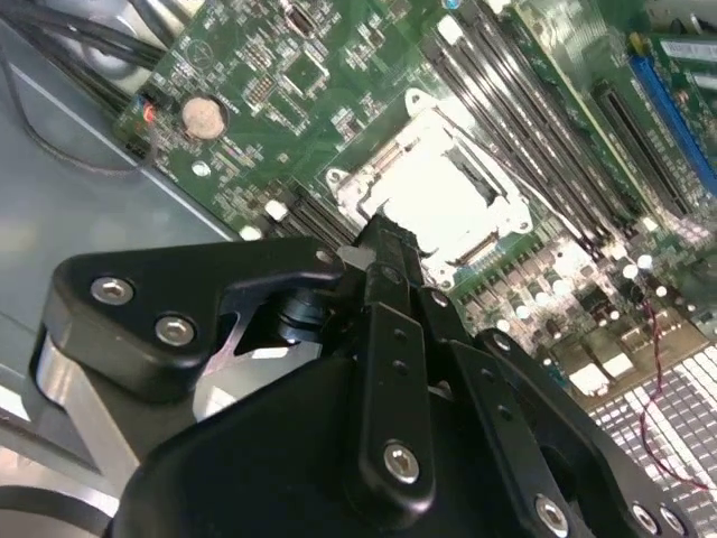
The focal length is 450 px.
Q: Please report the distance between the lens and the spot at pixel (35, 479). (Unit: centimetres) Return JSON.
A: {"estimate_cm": 26.5}
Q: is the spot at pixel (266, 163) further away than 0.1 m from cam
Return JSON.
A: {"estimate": true}
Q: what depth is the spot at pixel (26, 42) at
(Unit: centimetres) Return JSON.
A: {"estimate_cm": 21.5}
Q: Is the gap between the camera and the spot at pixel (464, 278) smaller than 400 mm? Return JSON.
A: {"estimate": true}
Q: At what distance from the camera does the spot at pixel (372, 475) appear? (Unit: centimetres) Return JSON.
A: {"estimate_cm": 6.0}
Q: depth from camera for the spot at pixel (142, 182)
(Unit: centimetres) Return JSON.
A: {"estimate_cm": 22.8}
